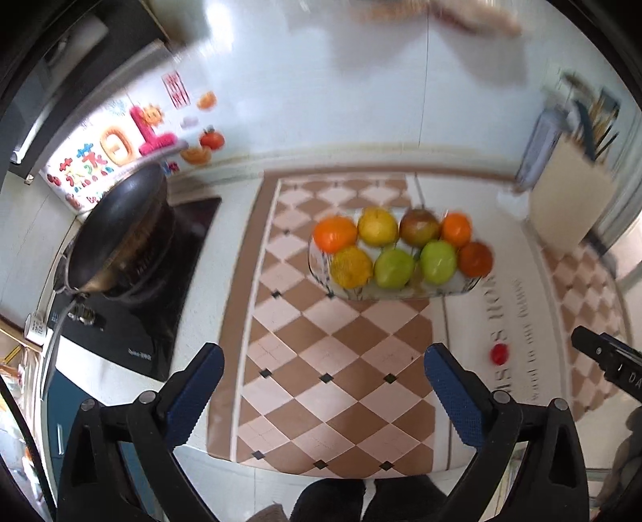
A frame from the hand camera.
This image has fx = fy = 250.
| pixel [347, 332] observed depth | 32.2cm |
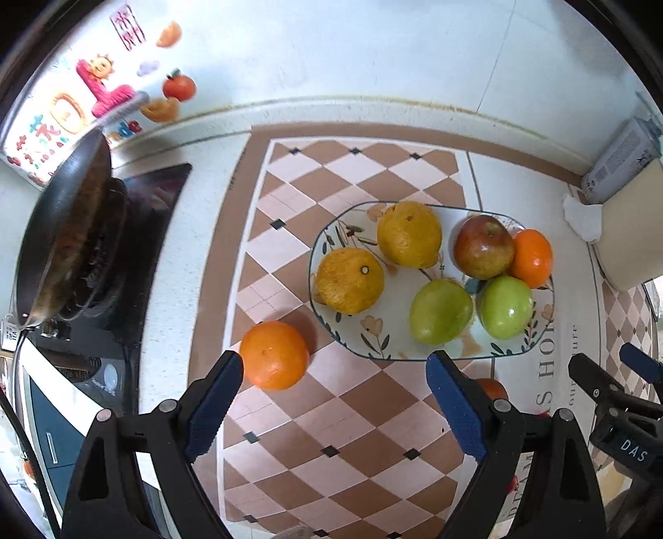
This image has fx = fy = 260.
| pixel [239, 270] observed depth | 26.8cm |
